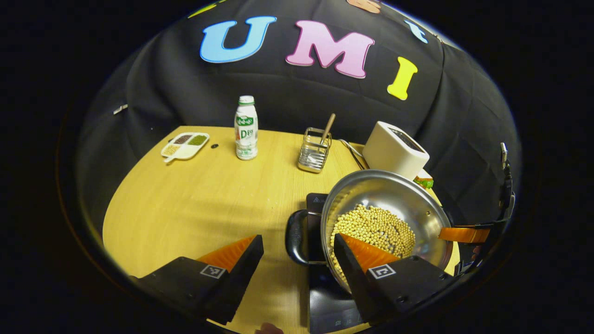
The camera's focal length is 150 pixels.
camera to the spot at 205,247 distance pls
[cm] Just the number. 20.2
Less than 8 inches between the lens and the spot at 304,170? No
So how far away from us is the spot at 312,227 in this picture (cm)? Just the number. 21.8
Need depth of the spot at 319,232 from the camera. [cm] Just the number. 21.0
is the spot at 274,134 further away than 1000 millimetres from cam No
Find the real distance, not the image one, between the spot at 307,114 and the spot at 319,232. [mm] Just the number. 550
